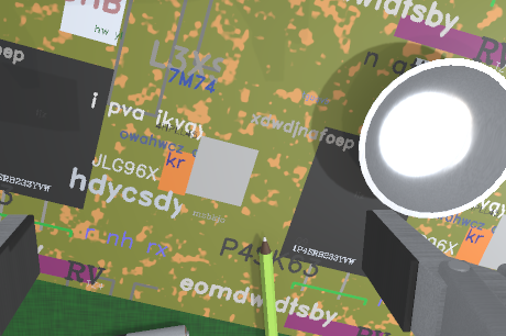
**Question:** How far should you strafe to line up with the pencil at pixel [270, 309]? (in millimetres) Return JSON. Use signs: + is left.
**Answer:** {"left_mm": -39}

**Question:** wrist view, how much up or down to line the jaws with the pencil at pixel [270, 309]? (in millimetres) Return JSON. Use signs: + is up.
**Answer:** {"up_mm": -87}

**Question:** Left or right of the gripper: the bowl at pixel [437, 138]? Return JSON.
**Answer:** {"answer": "right"}

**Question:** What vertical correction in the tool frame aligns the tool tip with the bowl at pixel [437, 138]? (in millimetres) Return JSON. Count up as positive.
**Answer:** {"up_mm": 10}

